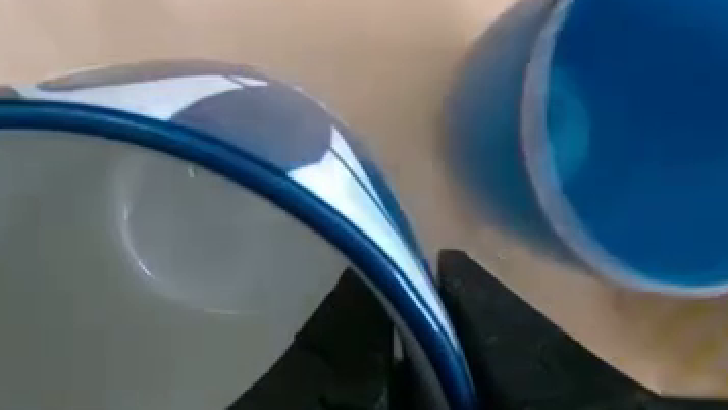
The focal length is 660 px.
Check which of the surface at (529, 200) and the surface at (653, 37) is farther from the camera. the surface at (653, 37)
depth from camera for the surface at (394, 345) about 0.075 m
Need depth of the surface at (698, 117) from the camera. about 0.192 m
What's the depth to the surface at (235, 13)? about 0.233 m
I need to know: is the surface at (235, 45) over 0.1 m from the camera? Reply YES or NO. YES
Looking at this photo, what's the depth of the surface at (700, 47)? about 0.184 m
